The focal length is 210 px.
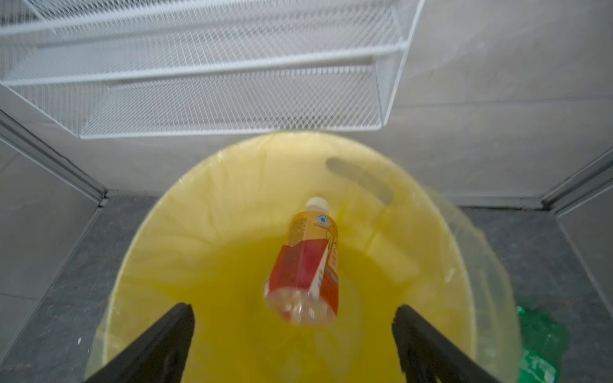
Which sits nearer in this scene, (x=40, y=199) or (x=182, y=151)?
(x=182, y=151)

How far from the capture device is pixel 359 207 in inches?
10.85

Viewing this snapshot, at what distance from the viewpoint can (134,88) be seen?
0.357 metres

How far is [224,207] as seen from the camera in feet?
0.925

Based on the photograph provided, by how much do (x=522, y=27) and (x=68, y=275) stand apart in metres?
0.933

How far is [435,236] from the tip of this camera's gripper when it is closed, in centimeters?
13.5

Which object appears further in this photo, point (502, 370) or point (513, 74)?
point (513, 74)

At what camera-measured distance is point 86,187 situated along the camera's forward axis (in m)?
0.634

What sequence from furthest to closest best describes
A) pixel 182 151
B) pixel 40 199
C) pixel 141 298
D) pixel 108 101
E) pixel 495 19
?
pixel 40 199
pixel 182 151
pixel 108 101
pixel 495 19
pixel 141 298

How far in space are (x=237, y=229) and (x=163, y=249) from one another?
4.43 inches

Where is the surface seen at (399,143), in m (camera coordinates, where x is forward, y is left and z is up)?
(0.407, -0.203, 0.087)

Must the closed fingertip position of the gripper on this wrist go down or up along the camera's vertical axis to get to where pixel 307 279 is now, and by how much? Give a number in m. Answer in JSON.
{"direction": "down", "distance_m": 0.020}

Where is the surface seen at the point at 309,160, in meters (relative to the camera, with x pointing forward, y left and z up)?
(0.260, -0.020, 0.036)

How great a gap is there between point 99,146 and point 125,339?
53.9cm

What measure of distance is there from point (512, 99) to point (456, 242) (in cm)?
31.3

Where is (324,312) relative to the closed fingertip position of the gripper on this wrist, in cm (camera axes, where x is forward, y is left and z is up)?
(9.0, -2.8, -4.7)

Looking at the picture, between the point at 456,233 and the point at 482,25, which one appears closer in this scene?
the point at 456,233

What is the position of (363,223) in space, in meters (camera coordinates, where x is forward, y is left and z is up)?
(0.286, -0.094, -0.040)

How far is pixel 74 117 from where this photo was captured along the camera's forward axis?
1.013ft

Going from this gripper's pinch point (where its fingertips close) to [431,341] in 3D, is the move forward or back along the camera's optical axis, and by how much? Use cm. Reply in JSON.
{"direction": "back", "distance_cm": 2.5}

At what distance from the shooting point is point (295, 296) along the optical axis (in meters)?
0.182

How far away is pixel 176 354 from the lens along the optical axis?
82 mm

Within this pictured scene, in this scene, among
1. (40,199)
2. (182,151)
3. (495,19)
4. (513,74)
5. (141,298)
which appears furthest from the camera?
(40,199)

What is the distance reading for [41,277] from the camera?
1.832 feet

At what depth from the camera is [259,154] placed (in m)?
0.255

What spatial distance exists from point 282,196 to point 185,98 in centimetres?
19.8

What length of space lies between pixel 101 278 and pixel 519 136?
2.922 ft
